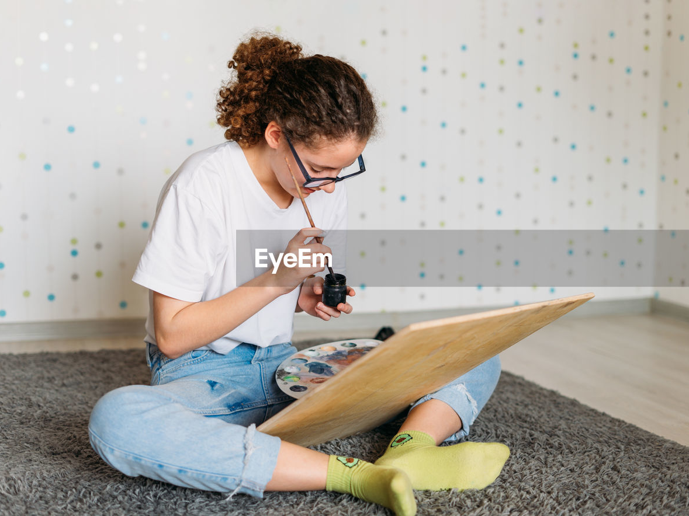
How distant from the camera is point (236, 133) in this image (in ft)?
4.41

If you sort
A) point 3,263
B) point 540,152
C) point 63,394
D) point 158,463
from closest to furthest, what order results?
point 158,463, point 63,394, point 3,263, point 540,152

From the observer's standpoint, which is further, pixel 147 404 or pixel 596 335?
pixel 596 335

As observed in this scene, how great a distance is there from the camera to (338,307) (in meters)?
1.33

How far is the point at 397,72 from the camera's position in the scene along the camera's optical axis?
273 centimetres

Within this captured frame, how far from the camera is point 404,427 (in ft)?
4.24

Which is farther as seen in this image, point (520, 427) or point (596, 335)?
point (596, 335)

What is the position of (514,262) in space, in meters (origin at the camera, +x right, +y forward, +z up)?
(0.75, 2.95, -0.02)

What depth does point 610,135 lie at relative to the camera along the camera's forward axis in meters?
3.02

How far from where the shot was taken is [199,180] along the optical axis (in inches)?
49.3

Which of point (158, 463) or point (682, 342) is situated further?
point (682, 342)

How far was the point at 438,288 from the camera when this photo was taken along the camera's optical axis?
287cm

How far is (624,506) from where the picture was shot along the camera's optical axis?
1.14 m

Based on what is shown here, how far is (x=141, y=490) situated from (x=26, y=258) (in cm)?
156

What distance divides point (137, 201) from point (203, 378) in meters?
1.41

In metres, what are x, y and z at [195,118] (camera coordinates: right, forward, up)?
(-0.56, 2.54, 0.53)

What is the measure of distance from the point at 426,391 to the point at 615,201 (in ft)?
6.91

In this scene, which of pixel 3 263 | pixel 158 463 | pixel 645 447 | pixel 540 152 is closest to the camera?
pixel 158 463

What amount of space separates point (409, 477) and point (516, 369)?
3.49 ft

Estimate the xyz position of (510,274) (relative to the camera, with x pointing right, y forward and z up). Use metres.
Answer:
(0.73, 2.95, -0.07)

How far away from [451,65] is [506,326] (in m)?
1.92

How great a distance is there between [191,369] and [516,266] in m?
1.96

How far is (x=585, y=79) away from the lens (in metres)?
2.96
